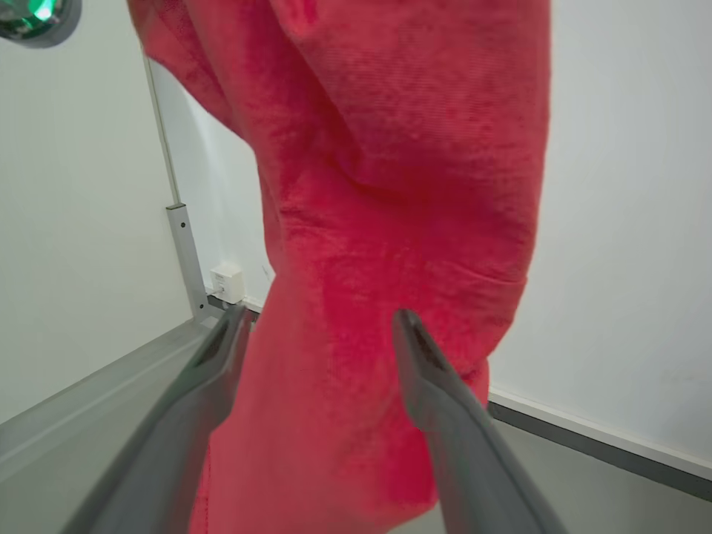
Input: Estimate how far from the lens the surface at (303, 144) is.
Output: 111 mm
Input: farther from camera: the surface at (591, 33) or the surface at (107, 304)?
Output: the surface at (107, 304)
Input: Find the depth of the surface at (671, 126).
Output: 457 mm
